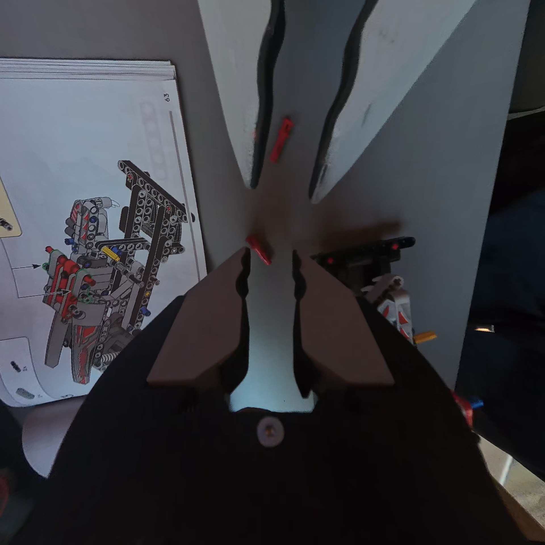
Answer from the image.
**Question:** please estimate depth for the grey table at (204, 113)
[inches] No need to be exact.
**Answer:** Its depth is about 5 in.

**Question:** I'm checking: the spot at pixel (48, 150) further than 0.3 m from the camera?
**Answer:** no

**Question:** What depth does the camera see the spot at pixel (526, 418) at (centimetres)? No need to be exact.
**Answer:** Close to 22 cm.

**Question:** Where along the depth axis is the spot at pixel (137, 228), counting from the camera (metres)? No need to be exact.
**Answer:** 0.14 m or so.

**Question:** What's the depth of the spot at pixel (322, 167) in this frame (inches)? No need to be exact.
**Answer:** I'd say 3 in.

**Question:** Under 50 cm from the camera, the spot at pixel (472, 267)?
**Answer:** yes

